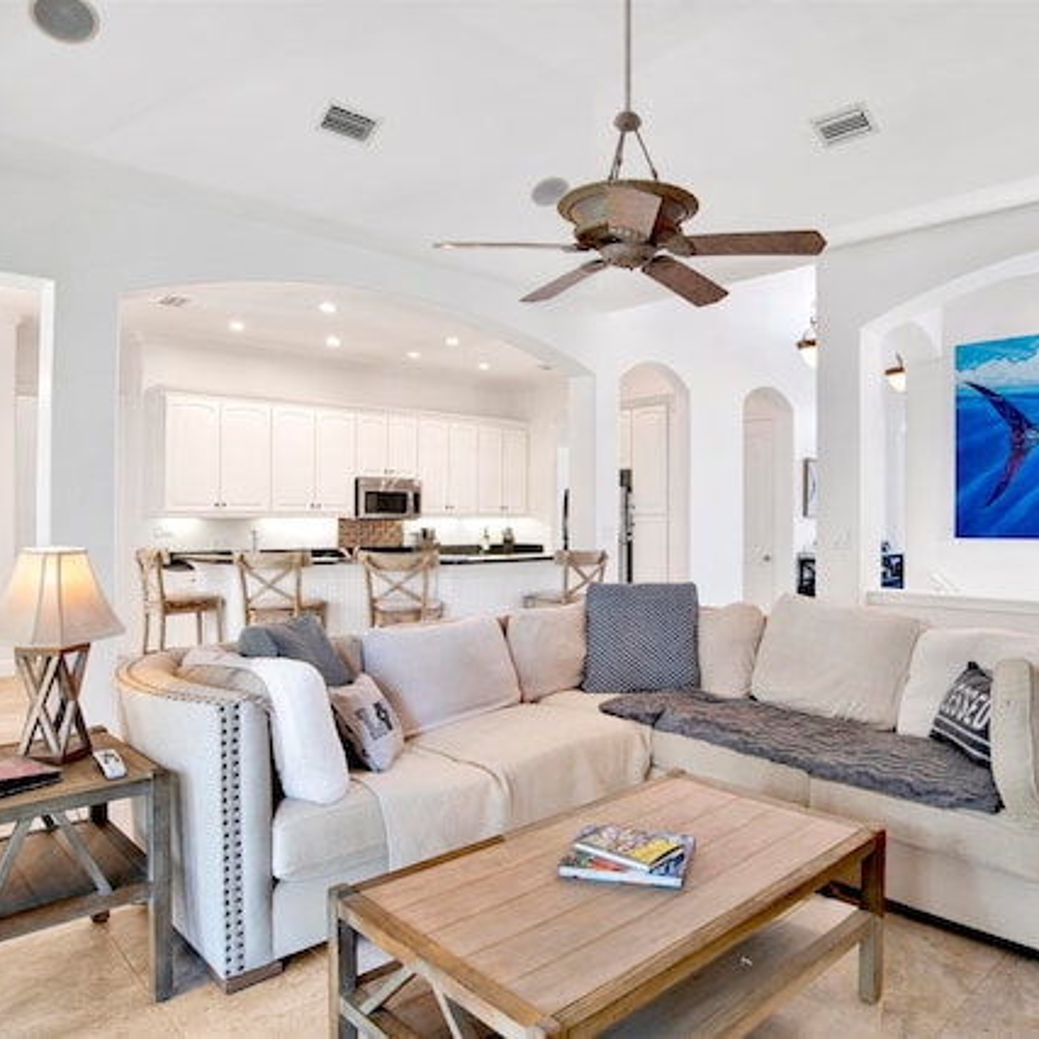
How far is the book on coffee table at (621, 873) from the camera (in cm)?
190.3
